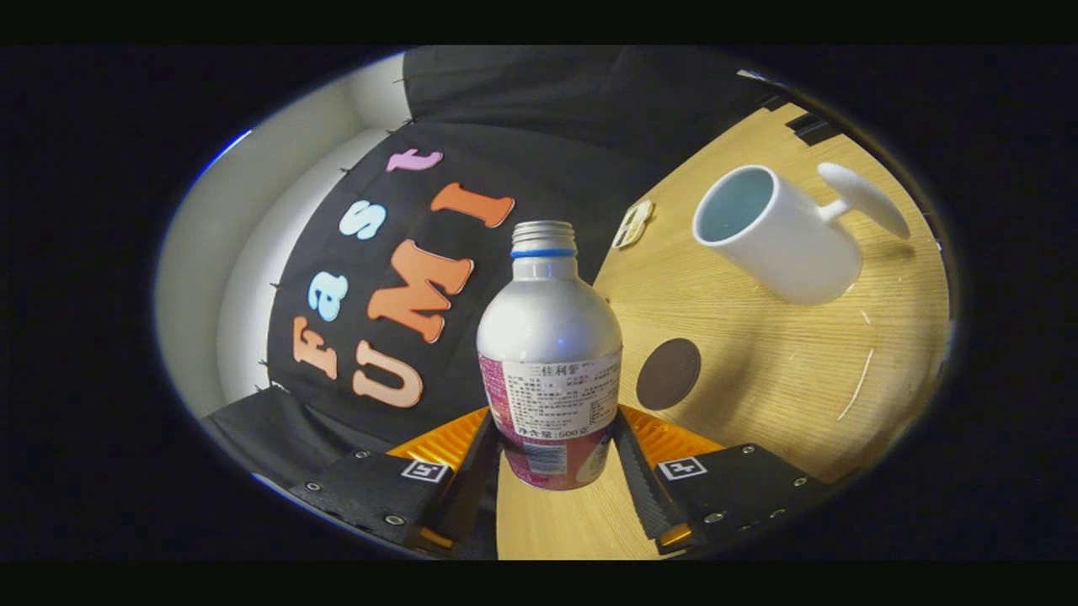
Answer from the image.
Q1. When the silver metal bottle seen at (548, 339) is spotted before the white cup during a straight side-to-side glance across the photo, toward which side, right or left, is the glance moving?
A1. right

Q2. If the white cup were spun around to face directly toward the silver metal bottle seen at (548, 339), which side of the picture would it be facing, right or left?
A2. left

Q3. Using the usual image convention with the origin at the top-left corner, which has a smaller row index: the white cup or the silver metal bottle seen at (548, 339)?
A3. the white cup

